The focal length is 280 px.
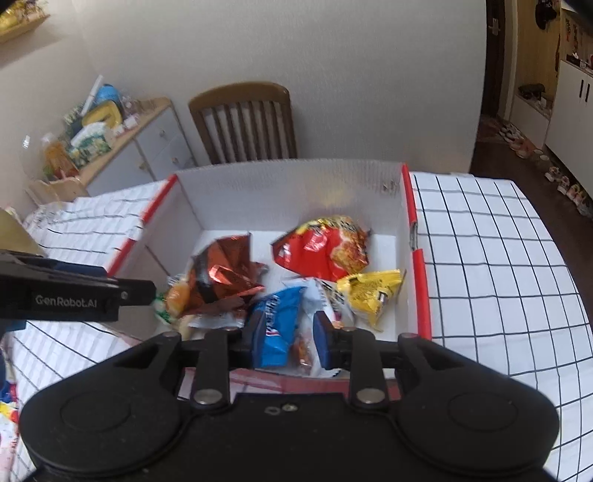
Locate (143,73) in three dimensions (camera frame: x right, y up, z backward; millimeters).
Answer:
(-614, 748, -850)

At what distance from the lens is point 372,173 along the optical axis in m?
0.272

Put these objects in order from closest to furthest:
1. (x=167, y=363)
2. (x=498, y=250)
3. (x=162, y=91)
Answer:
(x=167, y=363)
(x=498, y=250)
(x=162, y=91)

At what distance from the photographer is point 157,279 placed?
11.72 inches

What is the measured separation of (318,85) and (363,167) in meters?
0.812

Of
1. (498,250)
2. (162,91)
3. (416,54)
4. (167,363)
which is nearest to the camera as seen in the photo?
(167,363)

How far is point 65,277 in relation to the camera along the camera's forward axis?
0.371ft

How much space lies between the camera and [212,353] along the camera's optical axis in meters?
0.077

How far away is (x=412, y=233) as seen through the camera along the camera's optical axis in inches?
7.98

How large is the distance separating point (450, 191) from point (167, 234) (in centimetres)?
40.8

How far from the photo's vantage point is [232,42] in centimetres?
77.0

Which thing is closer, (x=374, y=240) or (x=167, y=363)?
(x=167, y=363)

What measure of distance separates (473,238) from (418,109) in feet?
2.730

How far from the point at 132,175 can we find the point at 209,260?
75.6cm

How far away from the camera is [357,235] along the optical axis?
26.7 cm

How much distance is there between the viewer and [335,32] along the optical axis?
2.337 feet

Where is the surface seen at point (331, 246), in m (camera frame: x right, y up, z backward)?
(0.040, 0.006, -0.265)

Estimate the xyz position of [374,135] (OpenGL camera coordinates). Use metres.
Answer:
(0.339, 0.476, -1.010)

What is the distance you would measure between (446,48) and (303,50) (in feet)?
1.725

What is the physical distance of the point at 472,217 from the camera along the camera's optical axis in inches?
12.95

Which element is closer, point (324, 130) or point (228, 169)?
point (228, 169)

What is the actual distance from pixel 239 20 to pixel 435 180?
86.7cm

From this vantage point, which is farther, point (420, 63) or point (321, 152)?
point (321, 152)
